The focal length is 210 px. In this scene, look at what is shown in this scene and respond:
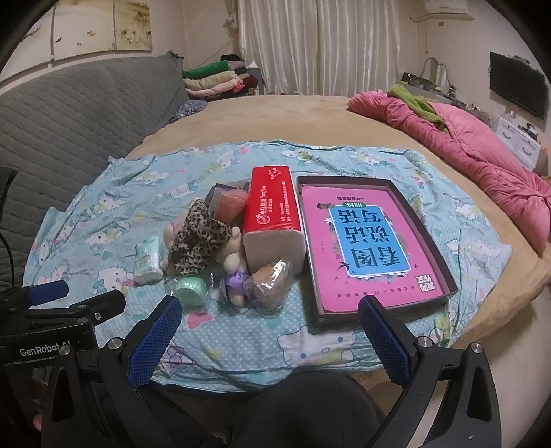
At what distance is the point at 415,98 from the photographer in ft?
2.649

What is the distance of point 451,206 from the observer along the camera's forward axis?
38.7 centimetres

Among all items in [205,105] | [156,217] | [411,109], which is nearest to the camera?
[156,217]

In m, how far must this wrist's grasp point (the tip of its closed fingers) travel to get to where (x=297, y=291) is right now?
0.167

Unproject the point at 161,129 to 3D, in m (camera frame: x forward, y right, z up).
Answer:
(1.005, -0.640, 0.616)

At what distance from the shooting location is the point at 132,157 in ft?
2.370

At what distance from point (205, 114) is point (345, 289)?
133.3 centimetres

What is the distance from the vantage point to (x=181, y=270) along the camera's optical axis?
0.265 meters

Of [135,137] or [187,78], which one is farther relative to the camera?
[187,78]

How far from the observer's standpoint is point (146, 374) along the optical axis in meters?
0.066

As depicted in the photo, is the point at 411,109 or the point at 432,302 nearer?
the point at 432,302

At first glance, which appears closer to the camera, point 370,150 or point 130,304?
point 130,304

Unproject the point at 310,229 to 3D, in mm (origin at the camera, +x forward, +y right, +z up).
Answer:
(364, 67, 11)

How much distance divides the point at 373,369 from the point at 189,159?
2.365 ft

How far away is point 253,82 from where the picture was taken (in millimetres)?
2001

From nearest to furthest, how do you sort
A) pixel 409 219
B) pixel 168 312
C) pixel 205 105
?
pixel 168 312, pixel 409 219, pixel 205 105

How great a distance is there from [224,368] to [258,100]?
5.536 feet

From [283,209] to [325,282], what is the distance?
116mm

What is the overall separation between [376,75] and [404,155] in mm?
2733

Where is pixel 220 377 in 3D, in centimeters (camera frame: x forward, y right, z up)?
(22.6, -6.7, -18.4)

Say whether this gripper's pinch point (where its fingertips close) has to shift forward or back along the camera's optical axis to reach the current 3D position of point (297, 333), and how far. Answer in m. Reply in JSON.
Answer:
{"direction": "forward", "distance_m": 0.110}

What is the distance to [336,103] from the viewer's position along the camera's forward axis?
1.255 m

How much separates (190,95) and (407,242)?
2.043 metres

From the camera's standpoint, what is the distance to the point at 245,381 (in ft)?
0.712

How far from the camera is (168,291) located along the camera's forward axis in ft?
0.928

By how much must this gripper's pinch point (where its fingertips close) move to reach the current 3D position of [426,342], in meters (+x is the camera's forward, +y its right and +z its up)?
(-0.067, 0.063, -0.007)

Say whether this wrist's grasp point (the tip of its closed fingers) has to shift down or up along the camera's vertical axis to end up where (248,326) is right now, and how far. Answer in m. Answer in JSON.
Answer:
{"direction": "down", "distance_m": 0.077}
